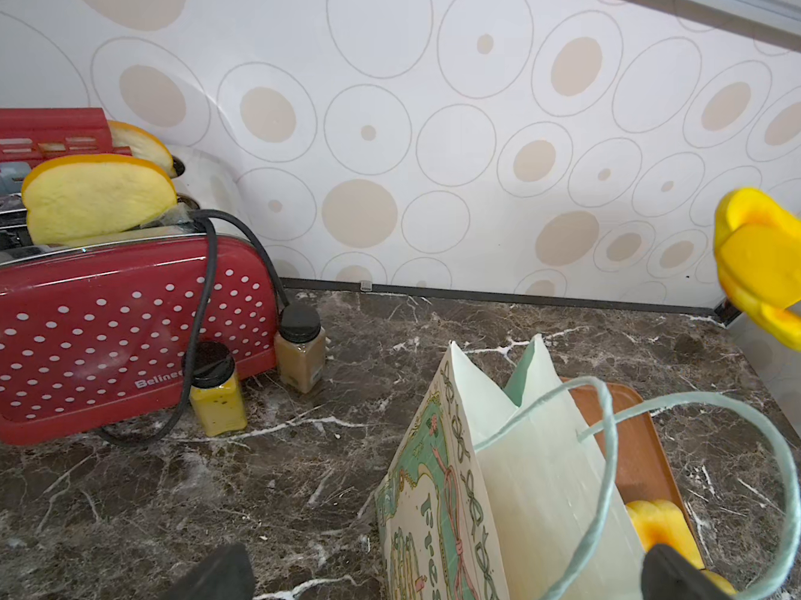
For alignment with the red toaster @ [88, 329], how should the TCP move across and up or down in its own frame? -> left: 29.1 centimetres, down: 5.4 centimetres
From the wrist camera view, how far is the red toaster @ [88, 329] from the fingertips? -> 37.8 centimetres
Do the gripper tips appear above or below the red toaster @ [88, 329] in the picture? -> below
